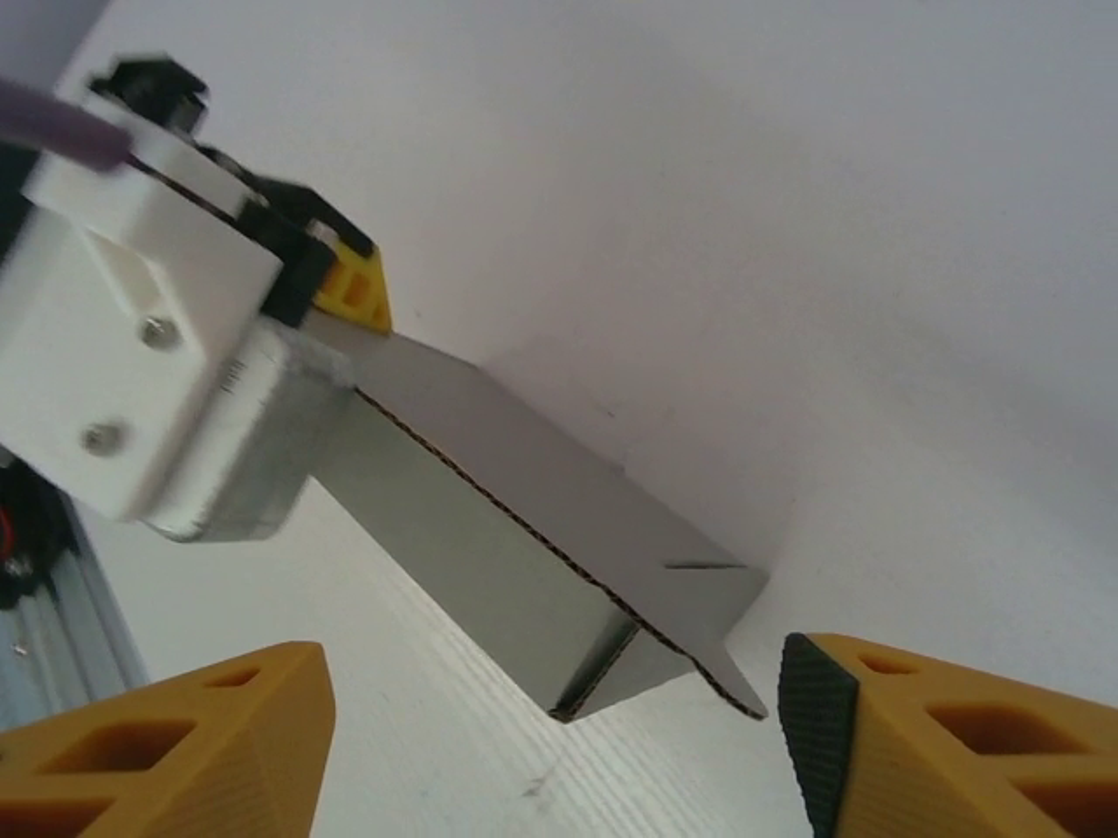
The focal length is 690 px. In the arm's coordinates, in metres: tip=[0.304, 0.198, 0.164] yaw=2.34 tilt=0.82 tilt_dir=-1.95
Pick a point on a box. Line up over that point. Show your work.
Box: at (584, 585)
Going straight down, the gripper lands at: (635, 662)
Error right in the picture ≈ -0.008 m
Error up in the picture ≈ 0.013 m
Picture right, in the arm's axes = (cos(yaw), sin(yaw)) = (cos(2.34), sin(2.34)) = (-0.696, 0.718)
Picture up, in the arm's axes = (-sin(yaw), cos(yaw)) = (-0.718, -0.696)
Move = error right × picture right + error up × picture up = -0.008 × (-0.696, 0.718) + 0.013 × (-0.718, -0.696) = (-0.004, -0.015) m
Target = tip + move = (0.304, 0.198) + (-0.004, -0.015) = (0.300, 0.183) m
Length of the move = √((-0.004)² + (-0.015)²) = 0.016 m
Lined up before moving (within 0.02 m)? 0.016 < 0.02, so yes
